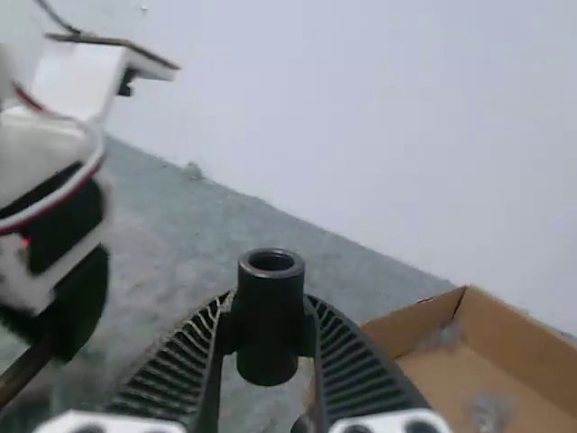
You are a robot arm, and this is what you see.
Distance from camera to point (372, 63): does it exceed 510 mm? Answer in JSON.
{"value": false}
Say the depth of point (251, 164). [millimetres] Answer in JSON.
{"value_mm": 421}
please estimate depth for the black sleeve at (268, 306)
[millimetres] Answer in JSON.
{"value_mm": 106}
